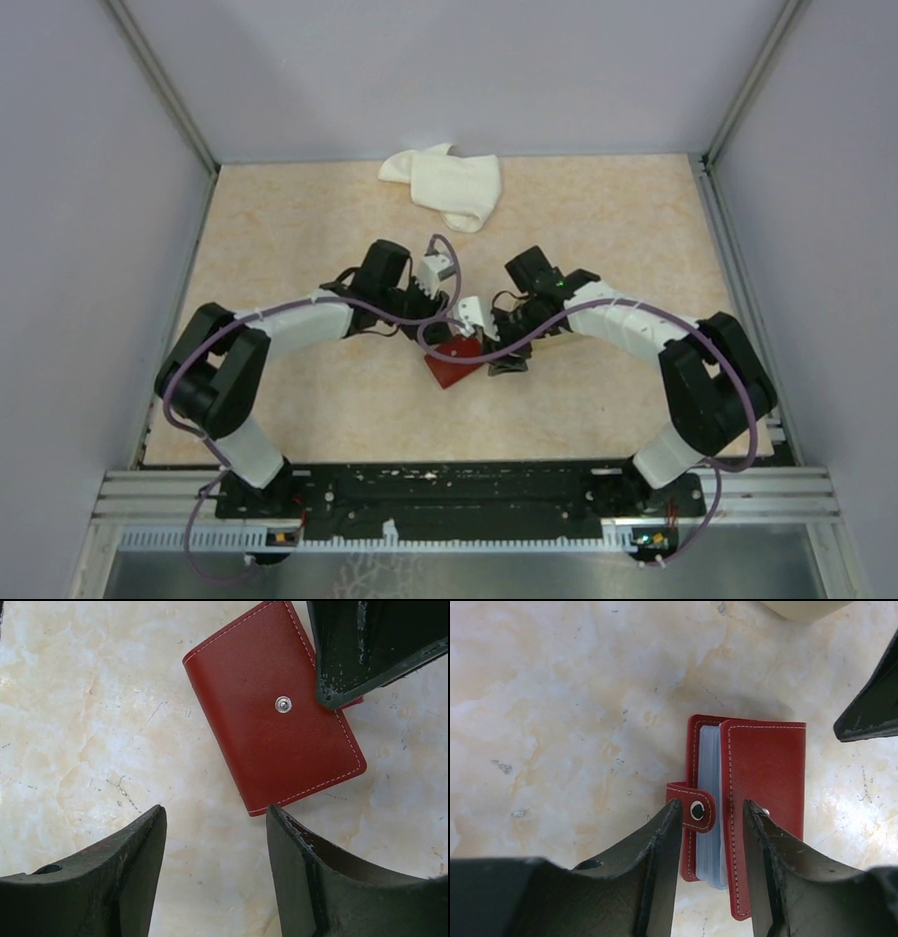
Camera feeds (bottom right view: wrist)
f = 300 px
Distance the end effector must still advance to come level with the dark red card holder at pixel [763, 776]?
~22 millimeters
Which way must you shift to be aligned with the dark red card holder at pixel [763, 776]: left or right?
Right
